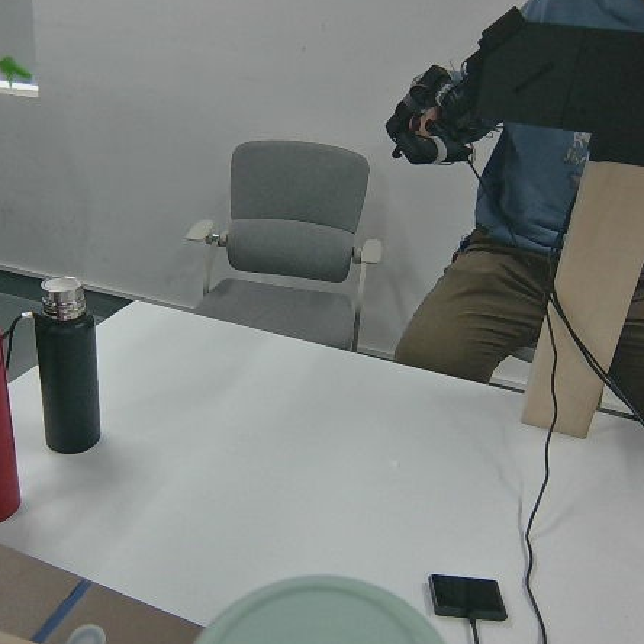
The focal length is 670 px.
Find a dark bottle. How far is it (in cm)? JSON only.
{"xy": [64, 329], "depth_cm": 80.0}
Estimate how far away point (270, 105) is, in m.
2.29
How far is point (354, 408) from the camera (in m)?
1.03
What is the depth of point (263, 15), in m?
2.19
